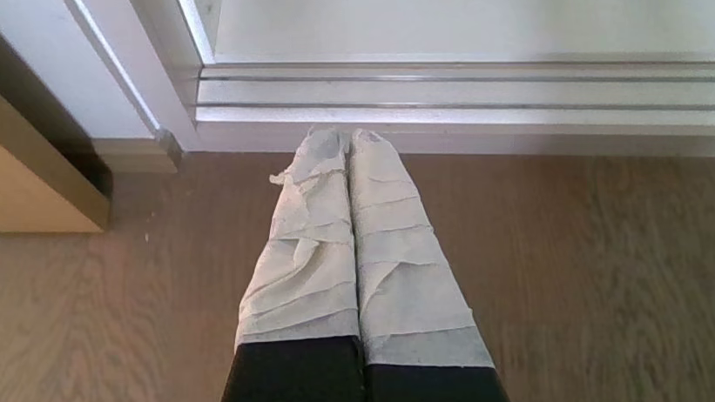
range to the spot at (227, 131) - 0.741 meters.
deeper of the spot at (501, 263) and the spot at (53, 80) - The spot at (501, 263).
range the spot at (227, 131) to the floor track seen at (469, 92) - 0.323 meters.
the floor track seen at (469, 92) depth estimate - 0.744 meters.
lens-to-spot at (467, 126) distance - 0.740 meters.
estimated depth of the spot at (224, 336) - 0.690 meters.
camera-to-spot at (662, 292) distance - 0.726 meters.
